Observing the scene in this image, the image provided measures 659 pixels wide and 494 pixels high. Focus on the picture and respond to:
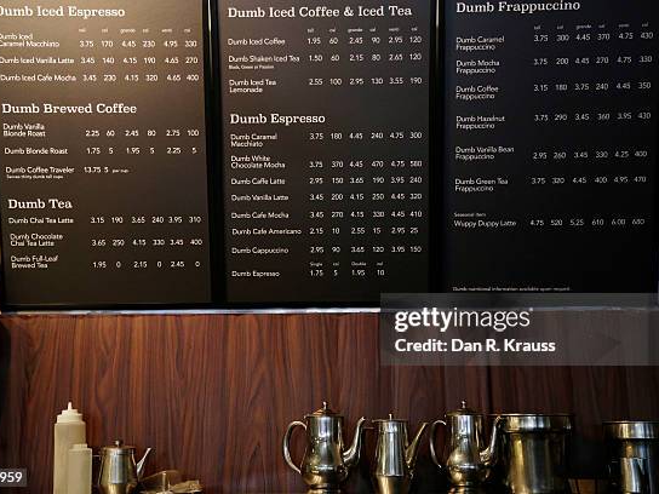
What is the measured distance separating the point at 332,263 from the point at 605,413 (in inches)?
40.7

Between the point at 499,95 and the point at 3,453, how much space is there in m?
2.07

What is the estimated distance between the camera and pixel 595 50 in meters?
2.64

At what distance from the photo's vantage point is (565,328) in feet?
8.73

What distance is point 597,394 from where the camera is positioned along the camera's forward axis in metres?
2.63

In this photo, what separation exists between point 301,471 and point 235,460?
0.28 meters

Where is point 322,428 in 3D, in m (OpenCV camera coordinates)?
(-0.02, 0.56, 2.41)

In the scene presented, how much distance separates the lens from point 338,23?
2.64 meters

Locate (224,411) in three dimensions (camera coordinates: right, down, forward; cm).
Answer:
(-35, 56, 264)

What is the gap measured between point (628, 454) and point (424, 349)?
2.32 feet

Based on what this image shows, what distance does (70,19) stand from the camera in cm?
263

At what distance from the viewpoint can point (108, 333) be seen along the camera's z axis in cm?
267

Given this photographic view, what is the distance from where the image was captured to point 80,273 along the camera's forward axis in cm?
266

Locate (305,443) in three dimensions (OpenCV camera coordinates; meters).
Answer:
(-0.08, 0.65, 2.60)

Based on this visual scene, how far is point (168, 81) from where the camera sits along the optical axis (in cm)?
265

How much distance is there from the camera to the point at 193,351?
2.67m

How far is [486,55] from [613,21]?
43 cm

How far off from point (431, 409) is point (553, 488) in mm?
470
